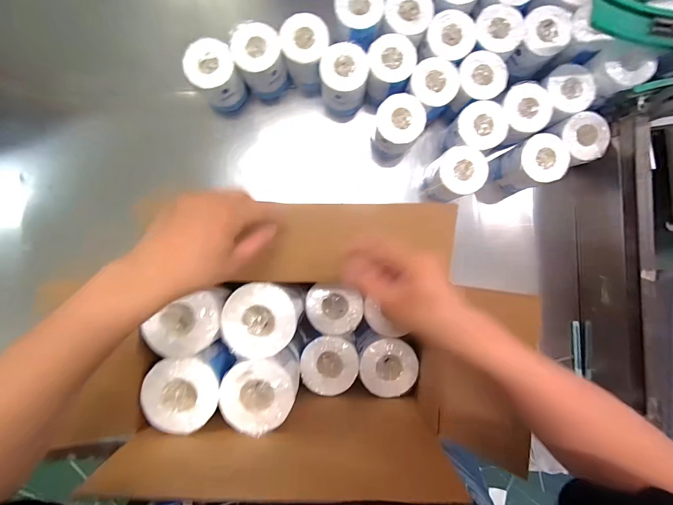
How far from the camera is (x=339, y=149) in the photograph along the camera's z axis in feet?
2.717

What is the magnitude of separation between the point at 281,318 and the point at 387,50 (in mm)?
562

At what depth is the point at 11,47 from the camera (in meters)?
0.956

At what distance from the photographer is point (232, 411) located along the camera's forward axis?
15.53 inches

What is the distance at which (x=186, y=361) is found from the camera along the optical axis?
15.42 inches

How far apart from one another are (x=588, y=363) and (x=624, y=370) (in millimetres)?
97

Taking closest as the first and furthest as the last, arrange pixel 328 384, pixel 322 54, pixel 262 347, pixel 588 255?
pixel 262 347 < pixel 328 384 < pixel 322 54 < pixel 588 255

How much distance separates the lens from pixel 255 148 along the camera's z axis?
2.585 feet

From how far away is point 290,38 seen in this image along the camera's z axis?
1.994ft

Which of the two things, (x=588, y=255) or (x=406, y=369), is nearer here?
(x=406, y=369)

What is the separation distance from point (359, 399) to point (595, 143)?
2.277ft

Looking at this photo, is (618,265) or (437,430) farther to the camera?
(618,265)

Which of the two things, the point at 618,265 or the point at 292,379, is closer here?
the point at 292,379

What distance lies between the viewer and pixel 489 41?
61.8 cm

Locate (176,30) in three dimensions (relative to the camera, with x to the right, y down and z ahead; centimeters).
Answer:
(-52.5, -72.8, 99.5)

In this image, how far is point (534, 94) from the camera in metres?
0.609

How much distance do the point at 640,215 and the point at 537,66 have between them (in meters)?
0.368

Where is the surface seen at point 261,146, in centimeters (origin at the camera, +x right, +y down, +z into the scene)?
(-19.6, -27.6, 79.1)

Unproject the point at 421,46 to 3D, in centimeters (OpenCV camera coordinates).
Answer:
(17.8, -43.3, 63.7)

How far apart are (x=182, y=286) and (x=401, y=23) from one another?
669 mm

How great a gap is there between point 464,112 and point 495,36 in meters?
0.169

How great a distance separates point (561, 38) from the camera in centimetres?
61.6

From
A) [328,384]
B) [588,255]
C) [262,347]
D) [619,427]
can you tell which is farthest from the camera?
[588,255]
